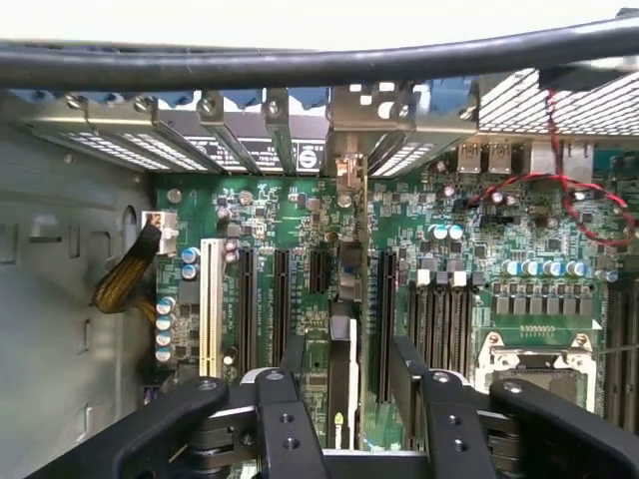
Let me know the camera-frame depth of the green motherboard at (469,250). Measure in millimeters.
237 mm
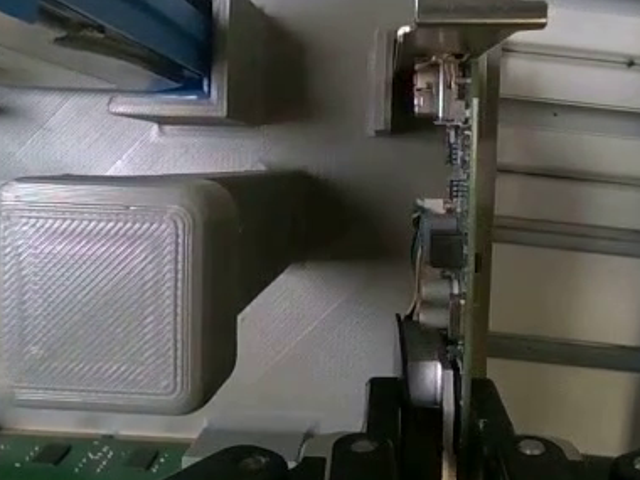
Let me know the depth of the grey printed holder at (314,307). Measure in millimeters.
224 mm
